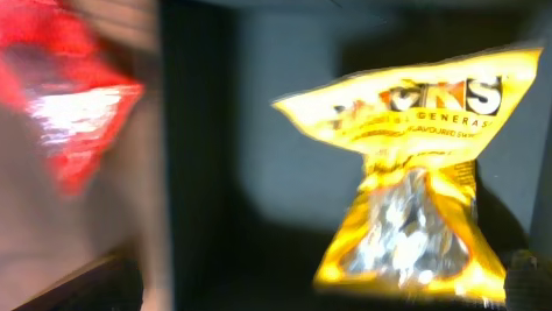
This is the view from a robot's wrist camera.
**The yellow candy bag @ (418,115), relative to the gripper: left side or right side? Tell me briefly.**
Right, judging by the image.

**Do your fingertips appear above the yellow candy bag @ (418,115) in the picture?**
No.

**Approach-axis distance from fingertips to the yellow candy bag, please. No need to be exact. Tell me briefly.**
Estimated 0.10 m.

